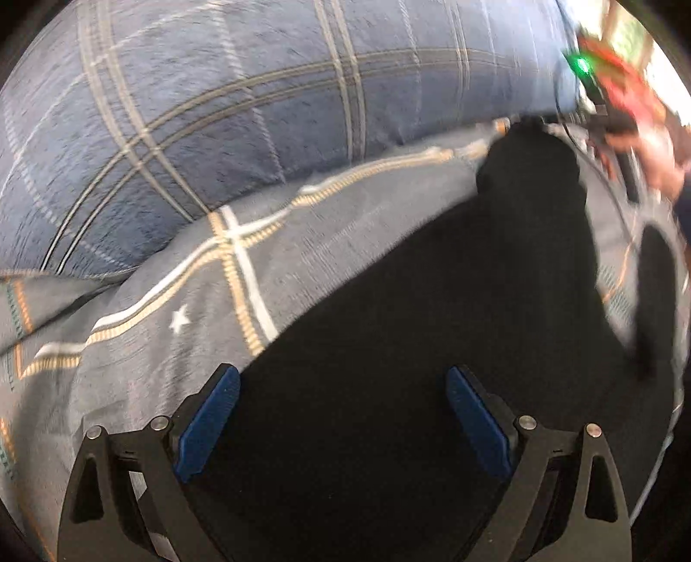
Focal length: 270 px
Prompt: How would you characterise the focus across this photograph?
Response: Somewhat soft, with a blurry background.

Prompt: Can you tell how far the pillow located at [259, 129] is from the camera?
Response: 163 millimetres

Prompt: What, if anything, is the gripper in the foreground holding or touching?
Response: The gripper's open jaws are positioned at a piece of black fabric, with no clear sign of a firm grasp.

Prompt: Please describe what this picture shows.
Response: The picture shows an open gripper with blue pads over black fabric on a grey patterned sheet, with a blue plaid pillow behind it and a hand holding a dark device with a green light at the upper right.

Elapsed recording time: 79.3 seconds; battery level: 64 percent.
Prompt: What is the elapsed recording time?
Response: The elapsed recording time is 79.3 seconds.

